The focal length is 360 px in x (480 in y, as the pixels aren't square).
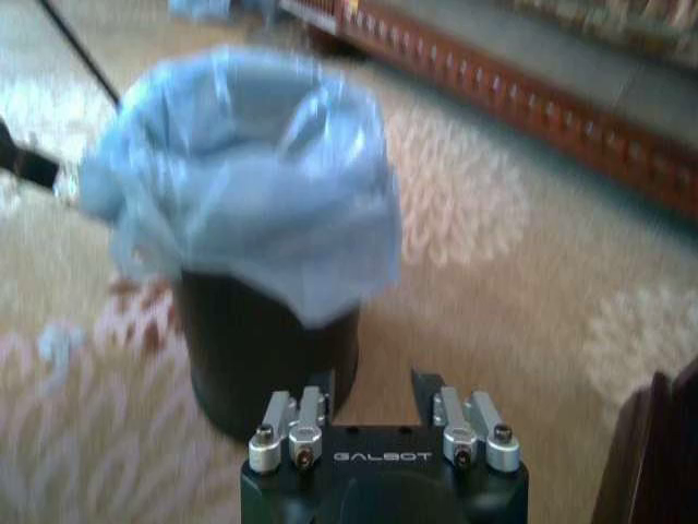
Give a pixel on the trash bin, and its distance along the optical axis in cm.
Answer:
(267, 348), 34.1 cm

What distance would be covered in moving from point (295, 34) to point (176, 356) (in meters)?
0.958

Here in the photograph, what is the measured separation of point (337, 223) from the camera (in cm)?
26.7

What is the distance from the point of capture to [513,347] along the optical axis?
536 millimetres

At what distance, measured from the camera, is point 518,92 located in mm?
730

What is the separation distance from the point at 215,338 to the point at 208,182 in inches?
5.28

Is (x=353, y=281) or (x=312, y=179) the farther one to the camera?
(x=353, y=281)

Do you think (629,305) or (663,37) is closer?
(663,37)

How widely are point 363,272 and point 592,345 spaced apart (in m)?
0.457

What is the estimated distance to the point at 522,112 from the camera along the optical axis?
735mm

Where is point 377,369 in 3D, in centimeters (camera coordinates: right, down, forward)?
(3.5, 10.5, 49.6)

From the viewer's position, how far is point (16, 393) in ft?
1.407

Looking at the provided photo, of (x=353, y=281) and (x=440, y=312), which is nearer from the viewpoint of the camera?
(x=353, y=281)

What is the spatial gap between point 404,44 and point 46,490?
2.924ft

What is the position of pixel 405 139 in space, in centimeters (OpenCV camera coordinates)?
(12.4, -23.1, 84.3)

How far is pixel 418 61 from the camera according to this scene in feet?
2.798

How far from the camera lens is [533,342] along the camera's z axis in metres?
0.544

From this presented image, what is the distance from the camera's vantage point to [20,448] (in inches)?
15.63
